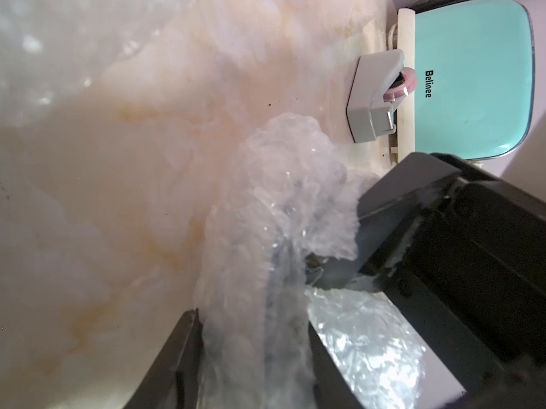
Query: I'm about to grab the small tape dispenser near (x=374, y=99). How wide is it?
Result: Edge to edge, the small tape dispenser near (x=374, y=99) spans 6.5 centimeters.
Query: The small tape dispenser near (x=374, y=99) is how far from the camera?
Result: Measured from the camera, the small tape dispenser near (x=374, y=99) is 30.1 centimeters away.
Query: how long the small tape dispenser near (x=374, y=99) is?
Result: The longest measurement of the small tape dispenser near (x=374, y=99) is around 11.5 centimeters.
